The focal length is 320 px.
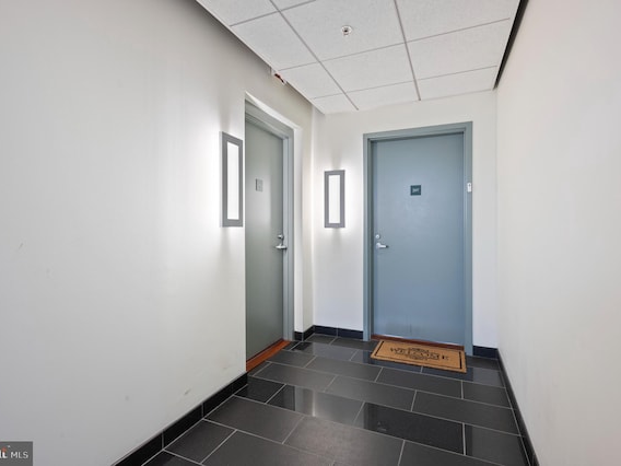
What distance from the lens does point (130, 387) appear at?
1.67 meters

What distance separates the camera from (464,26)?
2.03 metres

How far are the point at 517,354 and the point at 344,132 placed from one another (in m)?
2.70

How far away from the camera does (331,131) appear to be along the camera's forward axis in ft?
12.3

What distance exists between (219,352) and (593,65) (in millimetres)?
2489

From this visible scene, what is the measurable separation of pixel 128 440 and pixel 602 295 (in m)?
2.15

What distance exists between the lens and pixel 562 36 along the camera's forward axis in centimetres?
128

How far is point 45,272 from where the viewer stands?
1.31m

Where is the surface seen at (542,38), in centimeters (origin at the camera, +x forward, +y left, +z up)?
(153, -112, 93)

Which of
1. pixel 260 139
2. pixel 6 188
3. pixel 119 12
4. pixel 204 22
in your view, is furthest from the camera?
pixel 260 139

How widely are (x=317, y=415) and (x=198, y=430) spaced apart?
0.78 m

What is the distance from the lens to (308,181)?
373 cm

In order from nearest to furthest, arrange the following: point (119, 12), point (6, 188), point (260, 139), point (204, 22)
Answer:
1. point (6, 188)
2. point (119, 12)
3. point (204, 22)
4. point (260, 139)

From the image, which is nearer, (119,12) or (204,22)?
(119,12)

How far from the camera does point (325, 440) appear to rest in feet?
6.25

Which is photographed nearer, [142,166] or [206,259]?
[142,166]

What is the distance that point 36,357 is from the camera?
1.28 meters

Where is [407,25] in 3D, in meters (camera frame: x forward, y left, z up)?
(2.02, -0.62, 1.32)

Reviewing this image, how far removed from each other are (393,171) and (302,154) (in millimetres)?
1039

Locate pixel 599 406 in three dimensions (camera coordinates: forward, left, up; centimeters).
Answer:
(97, -88, -53)

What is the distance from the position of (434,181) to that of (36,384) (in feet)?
11.3

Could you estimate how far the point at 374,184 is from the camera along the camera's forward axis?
367 cm

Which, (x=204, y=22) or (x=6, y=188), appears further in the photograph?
(x=204, y=22)
